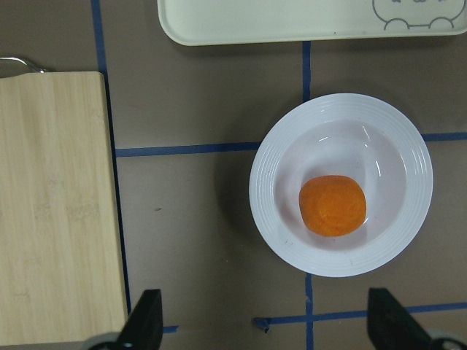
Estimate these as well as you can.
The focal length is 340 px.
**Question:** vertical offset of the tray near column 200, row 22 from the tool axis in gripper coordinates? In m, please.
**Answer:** You'd move 0.207 m up.

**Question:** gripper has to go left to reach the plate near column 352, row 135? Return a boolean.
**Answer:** false

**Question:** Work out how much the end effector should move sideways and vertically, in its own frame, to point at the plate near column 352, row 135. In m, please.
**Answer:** It's 0.128 m right and 0.078 m up.

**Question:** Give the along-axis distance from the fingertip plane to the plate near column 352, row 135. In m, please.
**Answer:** The plate near column 352, row 135: 0.262 m.

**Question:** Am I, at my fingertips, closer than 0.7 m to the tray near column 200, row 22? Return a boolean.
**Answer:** true

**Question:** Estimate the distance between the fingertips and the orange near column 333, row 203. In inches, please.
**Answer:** My estimate: 9.0 in.

